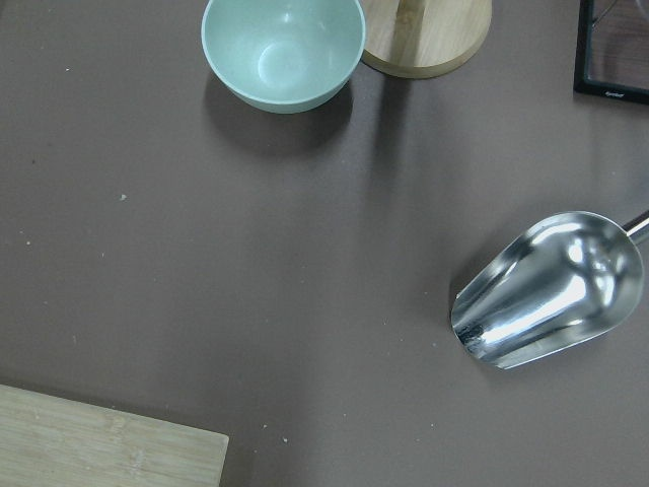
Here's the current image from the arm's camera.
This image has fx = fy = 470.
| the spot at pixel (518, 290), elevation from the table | 0.02 meters |
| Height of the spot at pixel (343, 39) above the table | 0.03 meters |
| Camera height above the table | 0.39 meters |
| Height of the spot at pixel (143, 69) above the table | 0.00 meters |
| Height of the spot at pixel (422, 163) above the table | 0.00 meters |
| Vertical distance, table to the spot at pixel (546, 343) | 0.02 meters |
